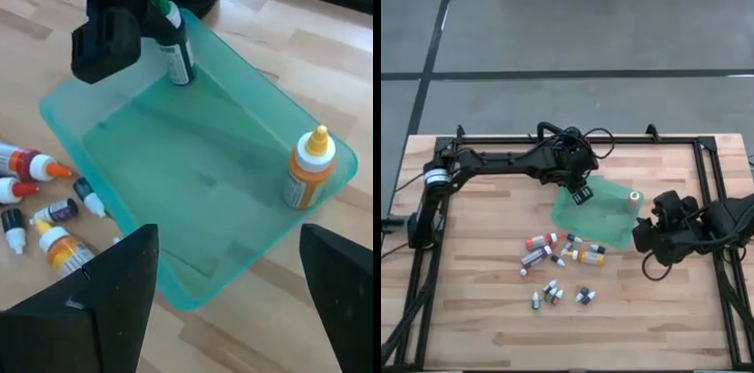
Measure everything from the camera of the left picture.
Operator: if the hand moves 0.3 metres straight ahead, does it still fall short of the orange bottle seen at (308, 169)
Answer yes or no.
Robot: No.
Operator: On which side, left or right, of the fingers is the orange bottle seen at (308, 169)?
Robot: Right.
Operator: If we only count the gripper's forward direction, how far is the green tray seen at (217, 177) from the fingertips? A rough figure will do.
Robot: 23 centimetres.
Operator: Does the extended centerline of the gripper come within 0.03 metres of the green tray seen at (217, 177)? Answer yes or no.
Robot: No.
